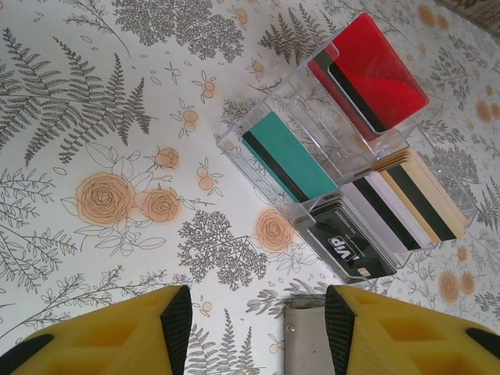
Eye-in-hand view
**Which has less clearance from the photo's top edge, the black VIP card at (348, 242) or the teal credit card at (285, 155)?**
the teal credit card

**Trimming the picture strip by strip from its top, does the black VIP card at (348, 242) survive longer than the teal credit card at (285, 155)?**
yes

